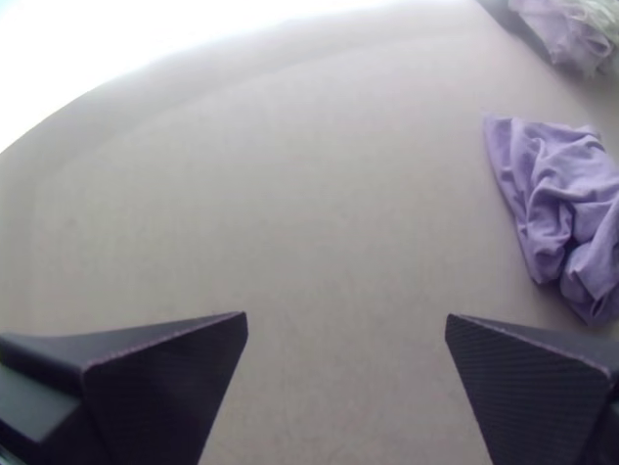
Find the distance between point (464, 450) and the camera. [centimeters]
Approx. 21.9 centimeters.
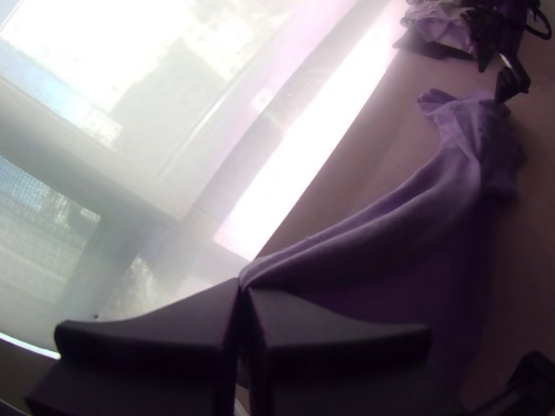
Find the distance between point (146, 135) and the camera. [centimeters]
Approx. 47.8 centimeters.
